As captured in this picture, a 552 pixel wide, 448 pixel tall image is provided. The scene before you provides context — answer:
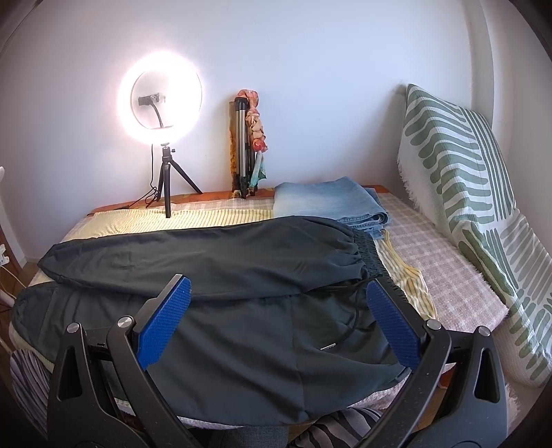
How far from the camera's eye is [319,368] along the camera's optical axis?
0.193 metres

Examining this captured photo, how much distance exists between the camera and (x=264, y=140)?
2.062ft

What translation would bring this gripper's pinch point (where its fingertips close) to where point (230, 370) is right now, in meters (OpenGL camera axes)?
(-0.056, -0.145, -0.070)

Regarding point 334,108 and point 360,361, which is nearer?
point 360,361

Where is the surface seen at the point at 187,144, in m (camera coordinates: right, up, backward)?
(-0.279, 0.229, -0.596)

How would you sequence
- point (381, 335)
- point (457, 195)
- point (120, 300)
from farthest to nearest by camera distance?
point (457, 195) → point (120, 300) → point (381, 335)

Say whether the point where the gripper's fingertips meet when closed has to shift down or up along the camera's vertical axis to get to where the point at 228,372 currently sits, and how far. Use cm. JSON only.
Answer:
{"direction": "down", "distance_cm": 14.7}

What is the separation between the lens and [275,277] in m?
0.321

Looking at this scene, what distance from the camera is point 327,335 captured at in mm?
245

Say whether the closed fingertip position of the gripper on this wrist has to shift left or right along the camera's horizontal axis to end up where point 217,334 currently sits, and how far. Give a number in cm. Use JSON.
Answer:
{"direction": "left", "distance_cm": 8.2}

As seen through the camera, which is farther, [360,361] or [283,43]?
[283,43]

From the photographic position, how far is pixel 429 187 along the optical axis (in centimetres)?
53.7

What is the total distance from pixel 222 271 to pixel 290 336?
15.4 centimetres

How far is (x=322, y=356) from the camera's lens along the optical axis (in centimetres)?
21.1

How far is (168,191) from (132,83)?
334 millimetres

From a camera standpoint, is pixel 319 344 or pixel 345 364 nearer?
pixel 345 364

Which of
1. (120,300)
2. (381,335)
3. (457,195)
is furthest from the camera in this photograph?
(457,195)

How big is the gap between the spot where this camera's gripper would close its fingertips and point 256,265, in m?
0.217

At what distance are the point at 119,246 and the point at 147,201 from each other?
0.841ft

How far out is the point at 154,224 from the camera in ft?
1.650

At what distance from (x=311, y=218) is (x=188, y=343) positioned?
1.046ft

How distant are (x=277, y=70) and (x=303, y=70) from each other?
0.079 meters

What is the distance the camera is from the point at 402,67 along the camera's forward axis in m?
0.518

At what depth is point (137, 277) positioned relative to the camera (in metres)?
0.329

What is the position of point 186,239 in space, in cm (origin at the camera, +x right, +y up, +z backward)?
(-20.0, -4.9, -43.7)

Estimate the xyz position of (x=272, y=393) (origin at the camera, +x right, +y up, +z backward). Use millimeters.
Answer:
(-5, -192, -172)

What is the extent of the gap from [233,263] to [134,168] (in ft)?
1.797
